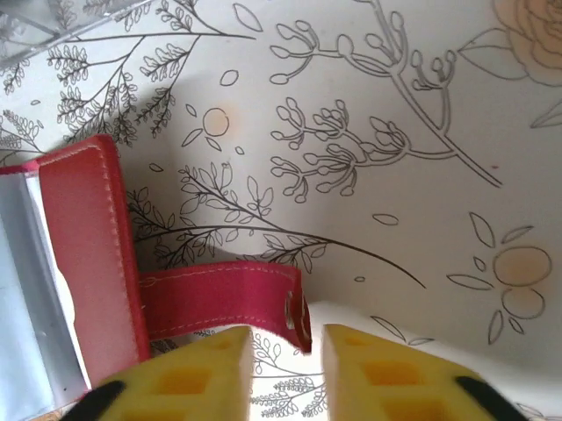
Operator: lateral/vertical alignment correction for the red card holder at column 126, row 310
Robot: Translate 1.8 in to the left and 0.1 in up.
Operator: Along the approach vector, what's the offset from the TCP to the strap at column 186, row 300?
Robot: That'd be 0.8 in.
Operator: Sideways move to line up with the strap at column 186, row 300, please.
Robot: Maybe 1.3 in to the left.
